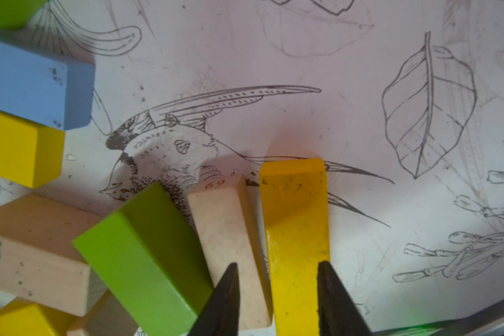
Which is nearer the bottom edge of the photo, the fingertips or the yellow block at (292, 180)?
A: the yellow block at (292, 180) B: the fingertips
B
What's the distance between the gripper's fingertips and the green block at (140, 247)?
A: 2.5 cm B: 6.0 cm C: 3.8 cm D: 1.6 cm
B
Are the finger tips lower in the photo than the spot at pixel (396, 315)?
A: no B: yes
A
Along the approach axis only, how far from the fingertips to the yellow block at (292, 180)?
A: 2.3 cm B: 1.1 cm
A
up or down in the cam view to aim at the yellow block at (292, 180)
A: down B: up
B
